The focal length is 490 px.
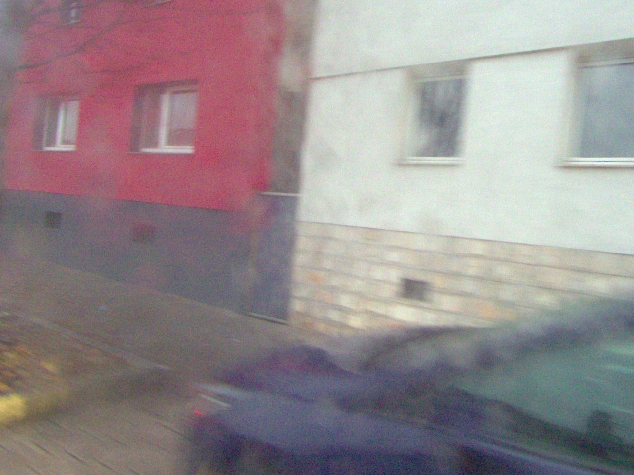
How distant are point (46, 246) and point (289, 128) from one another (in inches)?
248

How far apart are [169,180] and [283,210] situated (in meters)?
2.46

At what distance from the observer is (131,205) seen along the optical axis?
9.24 meters

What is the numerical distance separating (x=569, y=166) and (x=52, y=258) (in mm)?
10139

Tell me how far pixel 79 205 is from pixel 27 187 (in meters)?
2.09

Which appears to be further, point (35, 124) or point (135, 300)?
point (35, 124)

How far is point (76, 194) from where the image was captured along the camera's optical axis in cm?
1035

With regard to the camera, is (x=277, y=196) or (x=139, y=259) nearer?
(x=277, y=196)

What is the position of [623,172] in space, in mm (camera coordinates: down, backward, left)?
(-592, -4257, -2865)

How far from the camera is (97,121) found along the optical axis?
1001 centimetres

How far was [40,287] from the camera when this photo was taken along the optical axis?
315 inches

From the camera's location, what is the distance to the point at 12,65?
172 inches

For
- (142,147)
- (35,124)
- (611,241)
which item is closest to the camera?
(611,241)

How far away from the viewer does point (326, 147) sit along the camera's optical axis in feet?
21.8

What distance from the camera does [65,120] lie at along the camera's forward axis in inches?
445

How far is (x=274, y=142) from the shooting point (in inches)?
304

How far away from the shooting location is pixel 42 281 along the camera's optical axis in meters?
8.51

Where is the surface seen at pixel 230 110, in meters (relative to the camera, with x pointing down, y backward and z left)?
(-1.90, -7.79, 1.31)

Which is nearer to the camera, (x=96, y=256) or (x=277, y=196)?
(x=277, y=196)

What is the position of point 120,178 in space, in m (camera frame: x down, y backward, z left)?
(-1.05, -9.47, 3.59)

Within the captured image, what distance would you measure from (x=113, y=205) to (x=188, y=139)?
191cm

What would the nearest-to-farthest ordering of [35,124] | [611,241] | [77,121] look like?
[611,241] < [77,121] < [35,124]

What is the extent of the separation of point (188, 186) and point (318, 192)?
2667mm
